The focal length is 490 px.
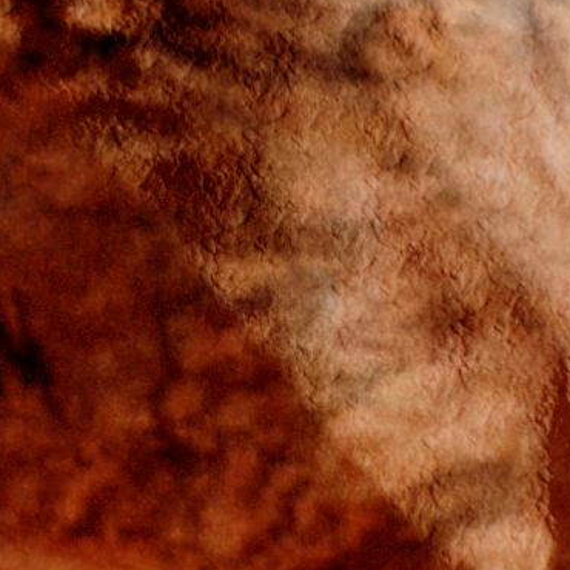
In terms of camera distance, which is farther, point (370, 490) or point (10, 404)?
point (10, 404)

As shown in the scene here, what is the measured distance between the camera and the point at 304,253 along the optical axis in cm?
196

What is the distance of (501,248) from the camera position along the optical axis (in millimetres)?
2145

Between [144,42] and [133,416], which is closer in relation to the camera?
[133,416]

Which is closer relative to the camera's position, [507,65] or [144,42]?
[144,42]

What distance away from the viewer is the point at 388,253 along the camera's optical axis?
2.03 metres

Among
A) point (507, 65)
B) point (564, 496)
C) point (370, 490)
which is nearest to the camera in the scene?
point (370, 490)

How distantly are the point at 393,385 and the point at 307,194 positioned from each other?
2.72ft

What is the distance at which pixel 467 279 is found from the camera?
2.07 metres

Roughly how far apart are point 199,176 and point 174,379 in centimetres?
78

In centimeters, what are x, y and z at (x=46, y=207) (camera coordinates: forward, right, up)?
(193, -89, 27)

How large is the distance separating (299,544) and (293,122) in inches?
65.9

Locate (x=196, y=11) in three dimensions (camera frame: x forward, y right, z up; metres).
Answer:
(2.17, -0.35, 1.06)

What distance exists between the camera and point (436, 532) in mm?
1744

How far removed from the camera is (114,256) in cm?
190

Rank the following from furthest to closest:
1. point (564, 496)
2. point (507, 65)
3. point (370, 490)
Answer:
1. point (507, 65)
2. point (564, 496)
3. point (370, 490)

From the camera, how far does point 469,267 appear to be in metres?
2.09

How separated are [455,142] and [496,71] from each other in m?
0.43

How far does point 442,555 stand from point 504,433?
0.54 metres

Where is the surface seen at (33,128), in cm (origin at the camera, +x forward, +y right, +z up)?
(195, -93, 55)

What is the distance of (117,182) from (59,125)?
0.30m

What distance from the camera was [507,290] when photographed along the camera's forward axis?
6.88 feet

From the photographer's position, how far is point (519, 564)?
177cm
